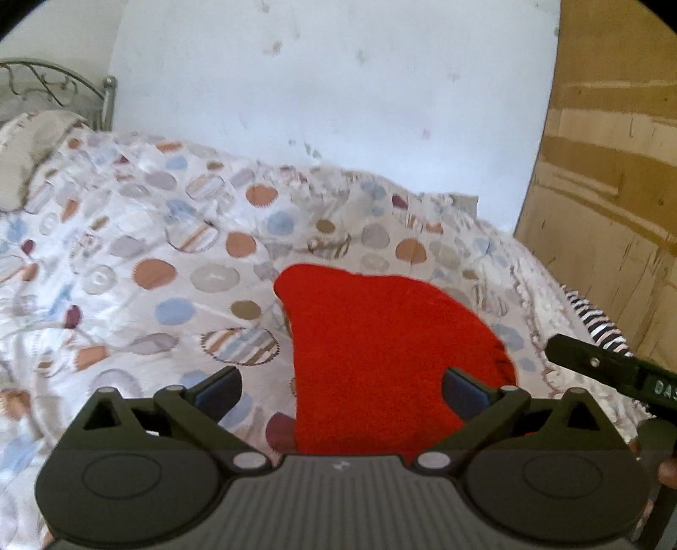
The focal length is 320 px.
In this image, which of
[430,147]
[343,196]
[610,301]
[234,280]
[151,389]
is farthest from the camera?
[430,147]

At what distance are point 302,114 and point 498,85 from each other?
96.5 centimetres

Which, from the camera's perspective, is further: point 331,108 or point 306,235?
point 331,108

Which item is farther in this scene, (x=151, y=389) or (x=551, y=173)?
(x=551, y=173)

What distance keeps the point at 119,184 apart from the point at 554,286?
0.952m

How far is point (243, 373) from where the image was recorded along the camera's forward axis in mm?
283

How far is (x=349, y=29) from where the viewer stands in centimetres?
105.2

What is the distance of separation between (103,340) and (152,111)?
1.508 m

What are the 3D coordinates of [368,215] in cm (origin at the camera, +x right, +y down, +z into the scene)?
(5.0, -15.1, 60.2)

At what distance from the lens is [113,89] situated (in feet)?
3.503

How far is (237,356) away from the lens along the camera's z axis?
300 mm

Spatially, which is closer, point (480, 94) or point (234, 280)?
point (234, 280)

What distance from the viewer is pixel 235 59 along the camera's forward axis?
1.102 m

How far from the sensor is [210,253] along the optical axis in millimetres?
436

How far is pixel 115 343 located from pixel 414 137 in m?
1.406

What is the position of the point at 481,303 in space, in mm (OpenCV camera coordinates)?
(239, 18, 507)

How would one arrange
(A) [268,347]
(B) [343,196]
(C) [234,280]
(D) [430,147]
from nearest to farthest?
(A) [268,347] < (C) [234,280] < (B) [343,196] < (D) [430,147]

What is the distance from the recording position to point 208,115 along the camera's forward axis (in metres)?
1.226

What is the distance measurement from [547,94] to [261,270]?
5.529ft

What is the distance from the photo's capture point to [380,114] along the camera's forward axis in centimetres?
125.2

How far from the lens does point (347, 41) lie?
1.084 meters

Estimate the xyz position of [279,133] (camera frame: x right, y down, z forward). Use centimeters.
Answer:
(-29.0, -73.1, 129.0)

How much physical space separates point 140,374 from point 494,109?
1.646m
